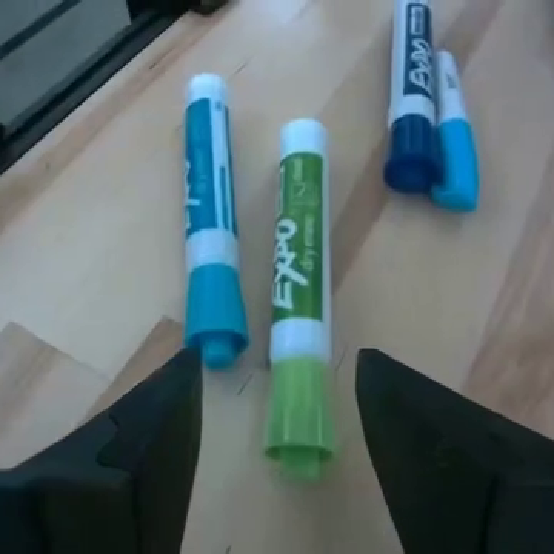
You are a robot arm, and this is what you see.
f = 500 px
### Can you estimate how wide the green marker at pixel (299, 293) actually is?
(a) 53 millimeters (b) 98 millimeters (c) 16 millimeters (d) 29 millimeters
(c)

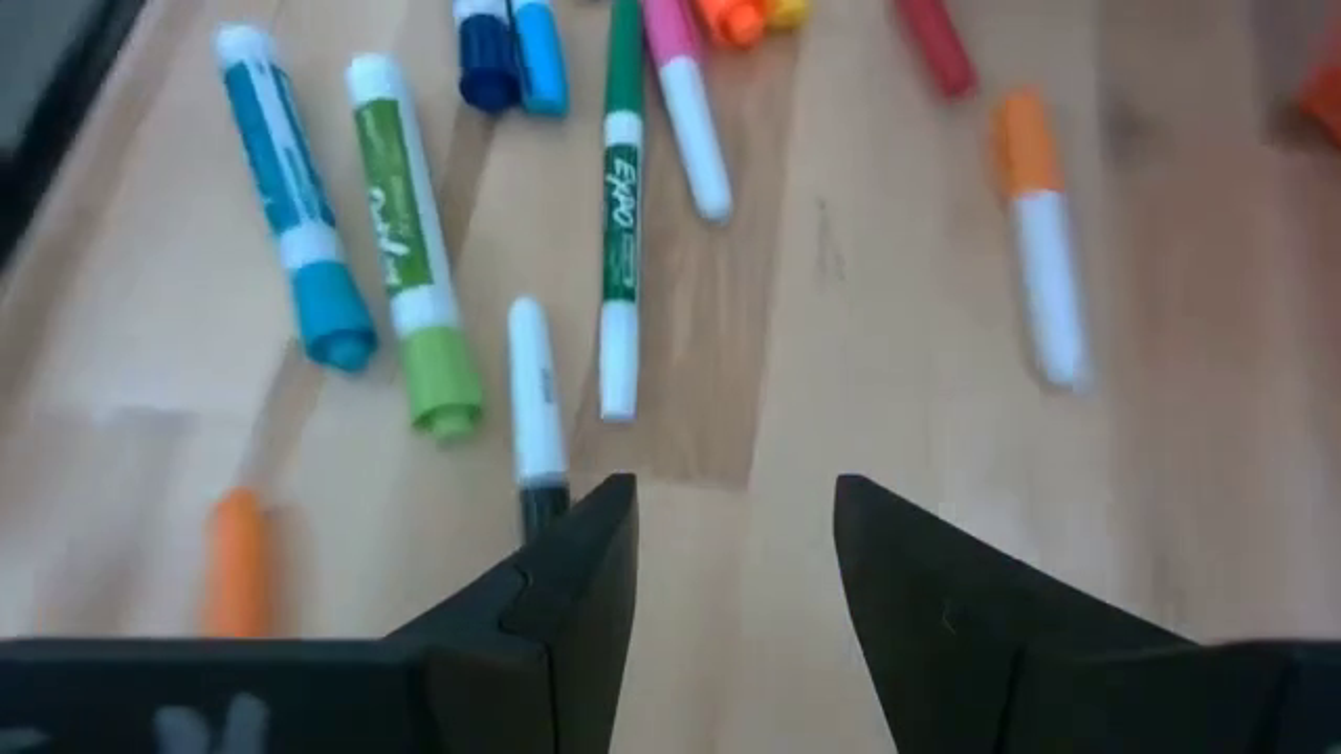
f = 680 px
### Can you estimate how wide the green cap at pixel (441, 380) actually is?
16 millimeters

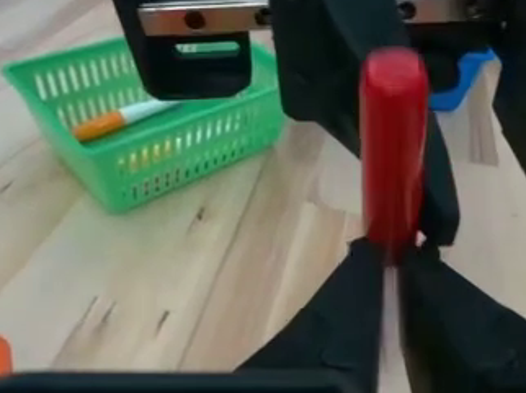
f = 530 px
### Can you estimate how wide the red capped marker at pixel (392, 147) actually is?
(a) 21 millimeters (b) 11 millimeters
(b)

